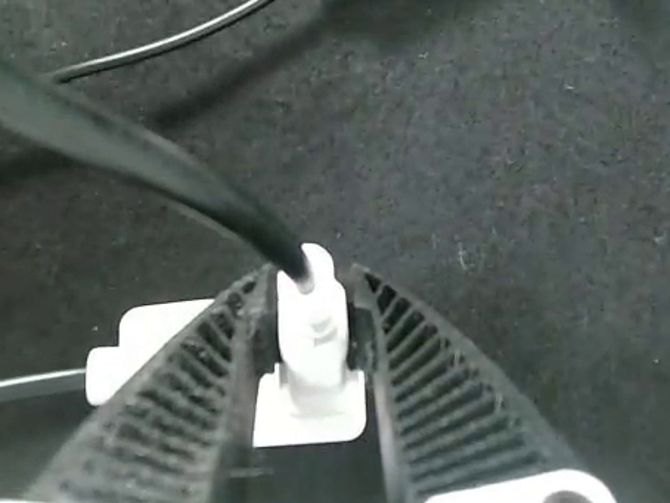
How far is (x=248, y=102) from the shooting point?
0.510 ft

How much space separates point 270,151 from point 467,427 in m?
0.085

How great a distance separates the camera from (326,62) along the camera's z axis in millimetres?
157

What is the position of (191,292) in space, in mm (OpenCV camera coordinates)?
(-32, 9, 151)

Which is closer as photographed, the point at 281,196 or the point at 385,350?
the point at 385,350

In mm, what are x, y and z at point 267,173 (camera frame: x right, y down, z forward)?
(-15, -18, 154)

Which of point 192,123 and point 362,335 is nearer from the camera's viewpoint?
point 362,335

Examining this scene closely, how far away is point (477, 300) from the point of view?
0.153 metres

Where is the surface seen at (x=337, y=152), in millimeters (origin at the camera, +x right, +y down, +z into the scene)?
(0, -23, 155)

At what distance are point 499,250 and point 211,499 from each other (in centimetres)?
9.4

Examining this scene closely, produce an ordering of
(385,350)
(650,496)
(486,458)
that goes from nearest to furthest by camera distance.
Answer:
1. (486,458)
2. (385,350)
3. (650,496)

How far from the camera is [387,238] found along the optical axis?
154mm

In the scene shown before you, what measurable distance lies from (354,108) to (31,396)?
0.095 meters

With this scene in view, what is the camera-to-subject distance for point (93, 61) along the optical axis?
5.92 inches

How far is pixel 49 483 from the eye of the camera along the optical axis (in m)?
0.083

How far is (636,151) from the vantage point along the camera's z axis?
15.9 centimetres

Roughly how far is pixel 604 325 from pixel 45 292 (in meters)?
0.125

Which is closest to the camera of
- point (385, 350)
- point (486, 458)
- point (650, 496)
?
point (486, 458)

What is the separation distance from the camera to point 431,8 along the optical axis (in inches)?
6.28

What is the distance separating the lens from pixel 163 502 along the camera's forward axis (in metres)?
0.081

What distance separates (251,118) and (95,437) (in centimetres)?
8.6

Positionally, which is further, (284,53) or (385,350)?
(284,53)

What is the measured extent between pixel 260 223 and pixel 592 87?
0.355 feet
